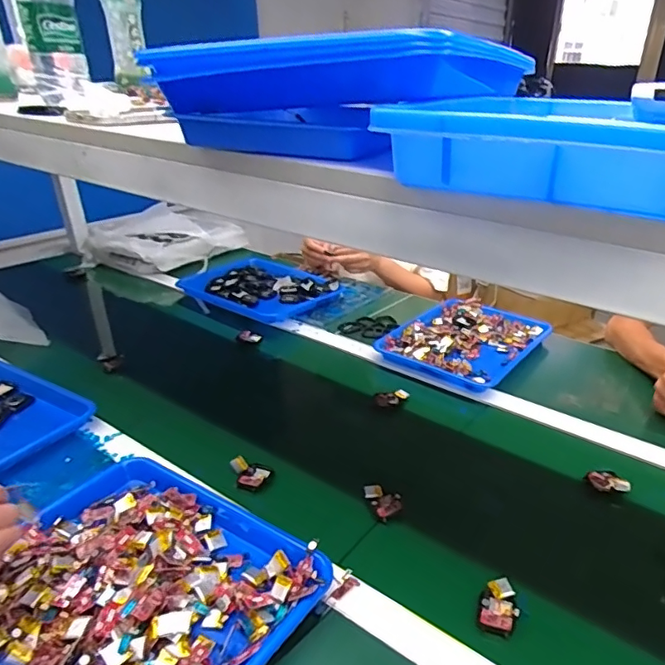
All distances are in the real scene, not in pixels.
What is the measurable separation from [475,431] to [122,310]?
1088 mm

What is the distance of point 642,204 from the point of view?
25.3 centimetres

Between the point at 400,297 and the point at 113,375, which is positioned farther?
the point at 400,297

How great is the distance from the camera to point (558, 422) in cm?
77.7

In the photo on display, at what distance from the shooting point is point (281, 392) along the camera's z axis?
2.26 metres

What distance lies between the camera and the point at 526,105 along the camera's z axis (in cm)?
48.2

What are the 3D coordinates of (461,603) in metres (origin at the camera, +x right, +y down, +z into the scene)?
(0.133, 0.277, 0.508)

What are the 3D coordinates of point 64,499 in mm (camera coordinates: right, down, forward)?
(-299, 193, 633)

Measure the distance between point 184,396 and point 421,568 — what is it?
1.46 meters

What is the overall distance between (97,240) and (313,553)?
3.710 feet

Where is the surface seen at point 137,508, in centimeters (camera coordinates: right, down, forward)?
(-21.1, 19.8, 60.8)

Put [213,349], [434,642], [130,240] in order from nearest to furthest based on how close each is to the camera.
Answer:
[434,642] < [130,240] < [213,349]

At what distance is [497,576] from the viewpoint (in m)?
0.52

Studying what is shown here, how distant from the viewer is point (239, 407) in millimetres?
2081

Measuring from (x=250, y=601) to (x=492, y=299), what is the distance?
2.16m

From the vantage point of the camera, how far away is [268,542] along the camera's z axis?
0.59 meters

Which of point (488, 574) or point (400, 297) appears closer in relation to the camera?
point (488, 574)

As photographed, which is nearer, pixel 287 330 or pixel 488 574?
pixel 488 574

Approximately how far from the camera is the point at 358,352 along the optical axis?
994mm

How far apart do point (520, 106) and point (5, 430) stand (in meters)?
0.79

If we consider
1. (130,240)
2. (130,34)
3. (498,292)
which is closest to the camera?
(130,34)

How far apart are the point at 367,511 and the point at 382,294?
683 millimetres

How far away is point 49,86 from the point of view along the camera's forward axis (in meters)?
0.73
